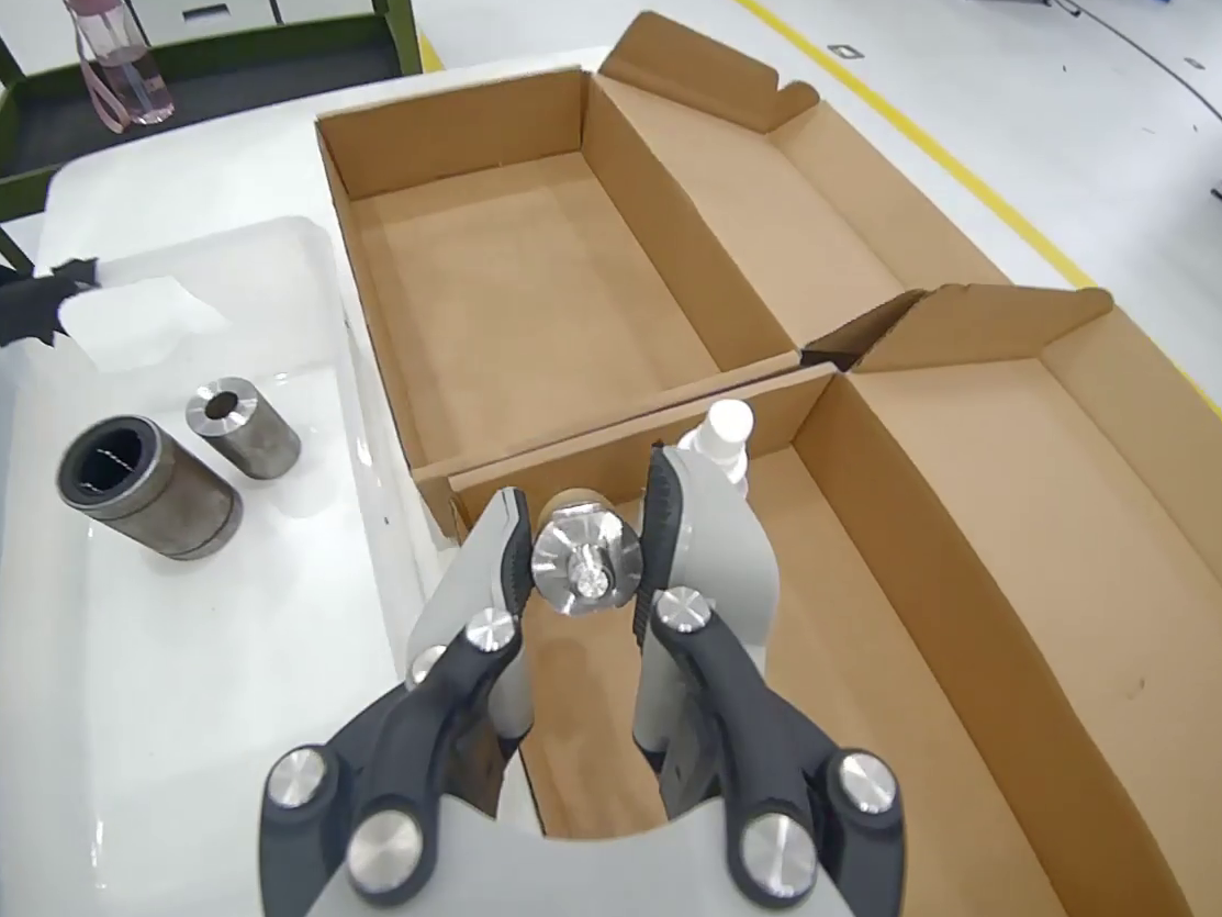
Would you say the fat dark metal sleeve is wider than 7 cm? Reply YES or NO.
NO.
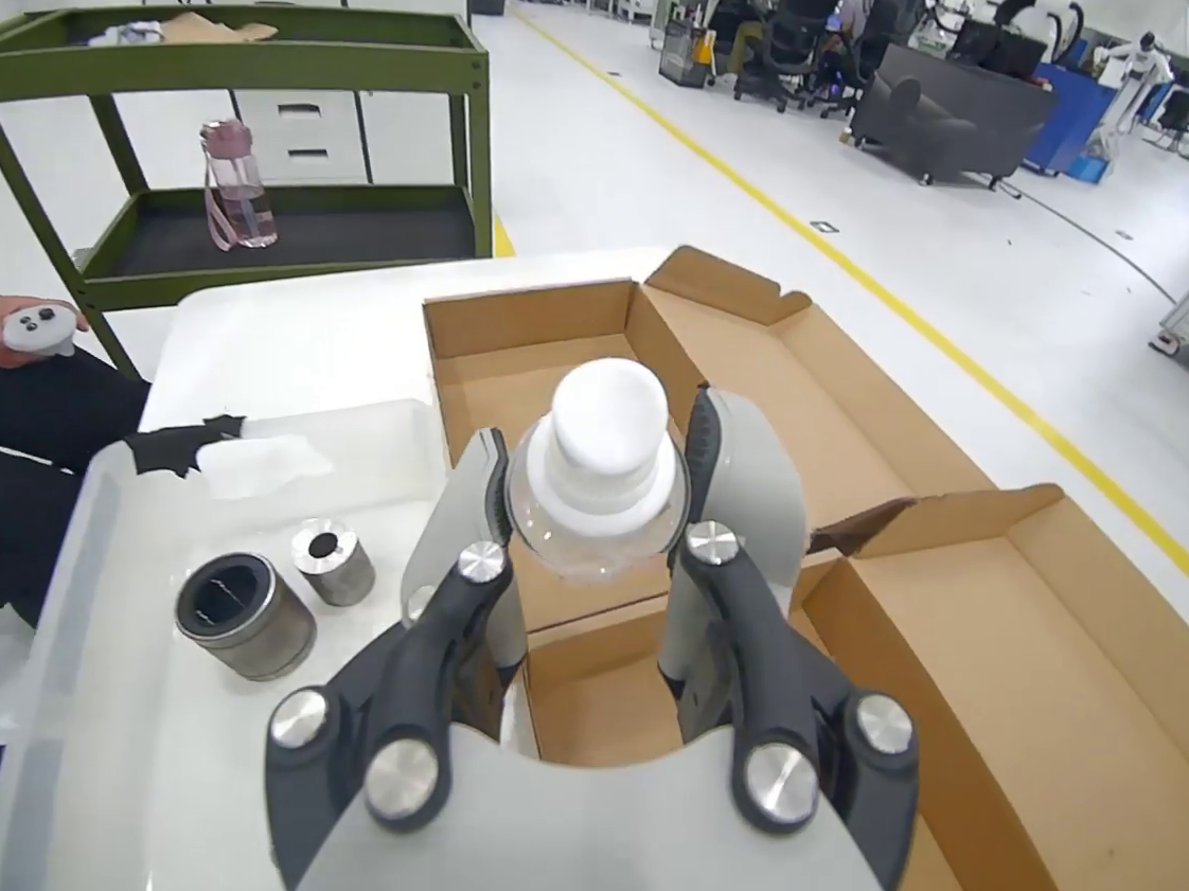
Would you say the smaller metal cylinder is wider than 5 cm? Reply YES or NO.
NO.
